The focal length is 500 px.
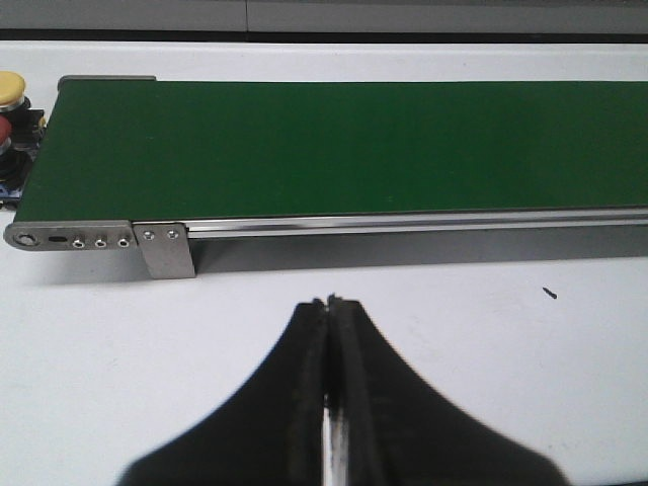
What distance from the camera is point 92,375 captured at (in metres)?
0.343

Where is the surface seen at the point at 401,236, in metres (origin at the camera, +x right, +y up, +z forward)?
(0.068, -0.014, 0.439)

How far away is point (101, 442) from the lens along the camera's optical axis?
318mm

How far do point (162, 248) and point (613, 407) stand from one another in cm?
34.3

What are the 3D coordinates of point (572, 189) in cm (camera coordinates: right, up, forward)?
(19.3, 2.4, 39.0)

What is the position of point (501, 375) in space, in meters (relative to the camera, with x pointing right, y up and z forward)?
(0.130, -0.114, 0.368)

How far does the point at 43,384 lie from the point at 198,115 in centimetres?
22.8

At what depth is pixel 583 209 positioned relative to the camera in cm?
37.7

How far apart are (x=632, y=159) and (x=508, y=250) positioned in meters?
0.123

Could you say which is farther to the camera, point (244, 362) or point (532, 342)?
point (532, 342)

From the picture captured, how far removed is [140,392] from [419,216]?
0.230 metres

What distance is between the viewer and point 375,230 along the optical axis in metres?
0.372

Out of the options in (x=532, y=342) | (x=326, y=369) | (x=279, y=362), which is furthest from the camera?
(x=532, y=342)

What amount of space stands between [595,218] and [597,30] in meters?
0.398

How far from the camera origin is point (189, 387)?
0.344m

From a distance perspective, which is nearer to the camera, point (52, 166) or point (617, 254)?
point (52, 166)

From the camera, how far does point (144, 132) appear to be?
39.5 centimetres

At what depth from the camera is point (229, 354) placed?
0.360 meters

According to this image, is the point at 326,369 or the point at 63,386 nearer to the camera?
the point at 326,369

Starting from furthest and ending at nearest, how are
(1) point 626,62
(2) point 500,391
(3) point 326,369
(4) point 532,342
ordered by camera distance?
1. (1) point 626,62
2. (4) point 532,342
3. (2) point 500,391
4. (3) point 326,369

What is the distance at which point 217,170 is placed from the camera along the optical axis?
1.235 ft

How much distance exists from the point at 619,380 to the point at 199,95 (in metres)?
0.401

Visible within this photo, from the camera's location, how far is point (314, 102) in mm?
436
